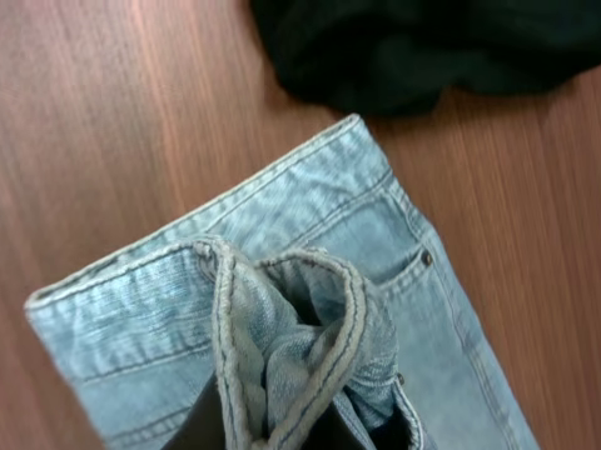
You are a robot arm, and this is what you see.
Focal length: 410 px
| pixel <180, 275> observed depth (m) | 0.198 |
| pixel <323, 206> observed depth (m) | 0.245 |
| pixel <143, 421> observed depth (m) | 0.200 |
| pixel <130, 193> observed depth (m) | 0.204 |
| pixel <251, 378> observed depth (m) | 0.083 |
